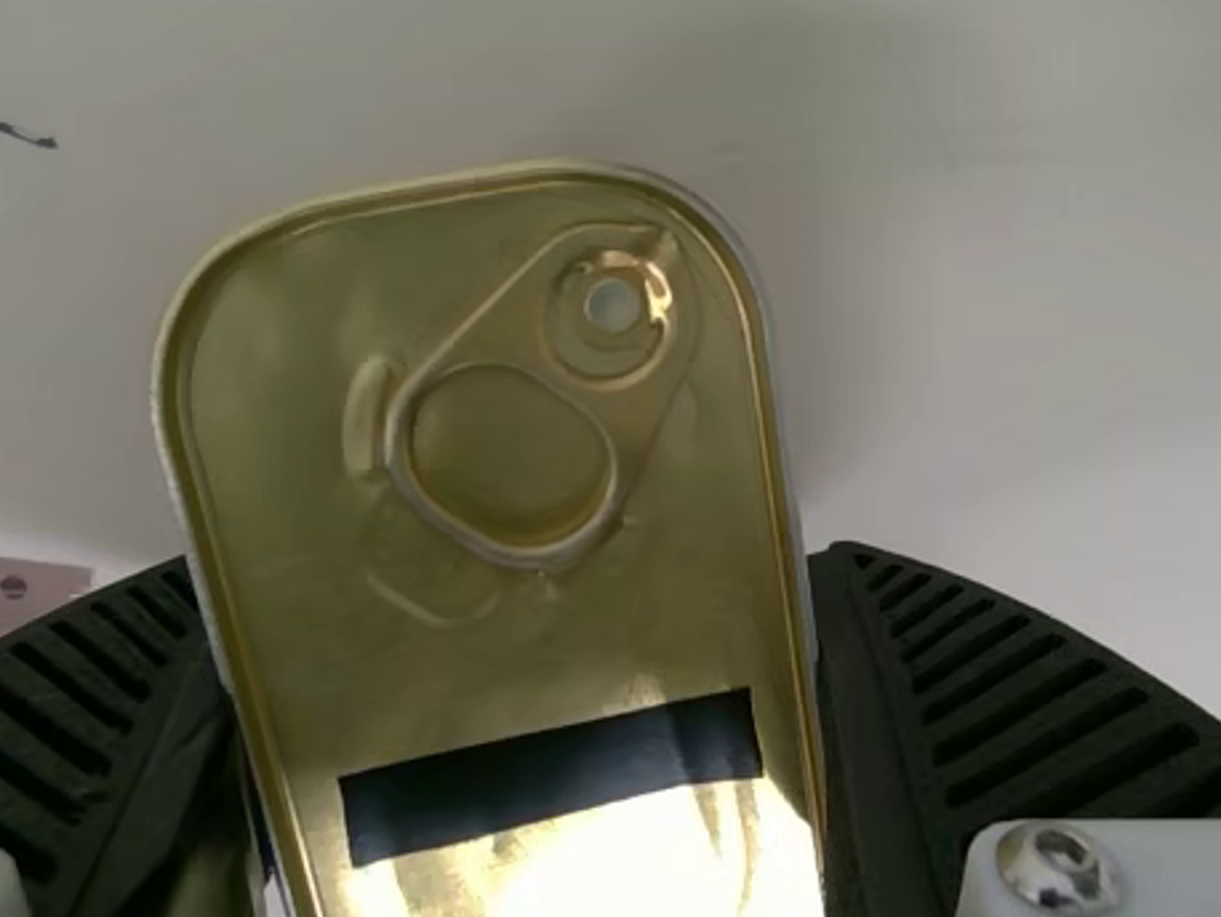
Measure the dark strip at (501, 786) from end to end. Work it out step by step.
Physical size ≈ 4.1 cm
Opposite edges: (345, 822), (753, 730)
Size in pixels = √((753 - 345)² + (822 - 730)²) = 418 px
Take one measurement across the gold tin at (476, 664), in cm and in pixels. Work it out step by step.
Physical size ≈ 5.5 cm
Opposite edges: (239, 703), (810, 611)
Size in pixels = √((810 - 239)² + (703 - 611)²) = 578 px
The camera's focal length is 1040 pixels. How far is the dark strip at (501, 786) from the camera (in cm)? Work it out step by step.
Distance from the camera = focal length × physical size / size in pixels = 1040 × 4.1 / 418 = 10.2 cm
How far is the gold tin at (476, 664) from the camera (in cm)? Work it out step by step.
Distance from the camera = focal length × physical size / size in pixels = 1040 × 5.5 / 578 = 9.9 cm
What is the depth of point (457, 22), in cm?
12.7
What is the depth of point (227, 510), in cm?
9.5
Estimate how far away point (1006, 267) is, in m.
0.14
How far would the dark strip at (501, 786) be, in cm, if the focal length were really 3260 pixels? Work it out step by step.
Distance from the camera = focal length × physical size / size in pixels = 3260 × 4.1 / 418 = 32.0 cm
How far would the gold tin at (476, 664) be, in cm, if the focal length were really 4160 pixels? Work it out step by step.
Distance from the camera = focal length × physical size / size in pixels = 4160 × 5.5 / 578 = 39.6 cm
